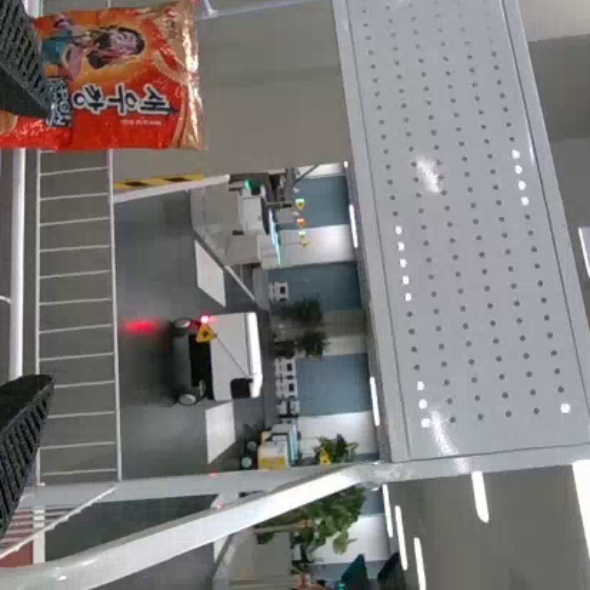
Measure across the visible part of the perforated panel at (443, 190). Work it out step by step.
Real size ≈ 19.6 cm
Endpoints: (355, 202), (555, 175)
Size in the image = √((555 - 355)² + (202 - 175)²) = 202 px
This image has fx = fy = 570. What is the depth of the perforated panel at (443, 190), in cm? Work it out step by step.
Distance from the camera = focal length × real size / size in the image = 570 × 19.6 / 202 = 55.3 cm
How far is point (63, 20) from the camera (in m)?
0.56
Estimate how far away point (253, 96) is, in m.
1.78
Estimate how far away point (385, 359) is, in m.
0.51
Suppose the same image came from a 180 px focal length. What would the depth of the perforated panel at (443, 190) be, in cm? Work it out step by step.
Distance from the camera = focal length × real size / size in the image = 180 × 19.6 / 202 = 17.5 cm
